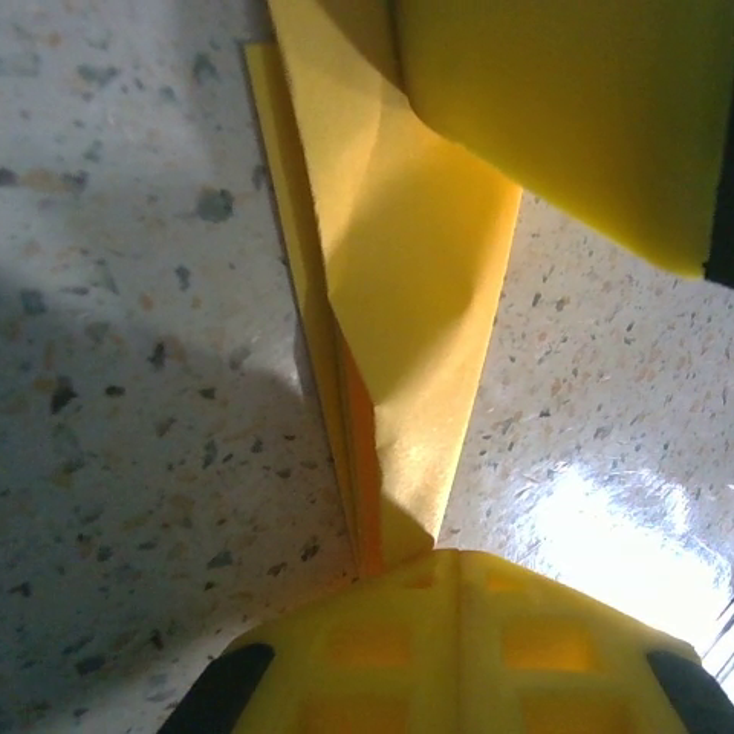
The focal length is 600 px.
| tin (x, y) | not found |
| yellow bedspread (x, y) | not in the image |
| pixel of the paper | <412, 260> |
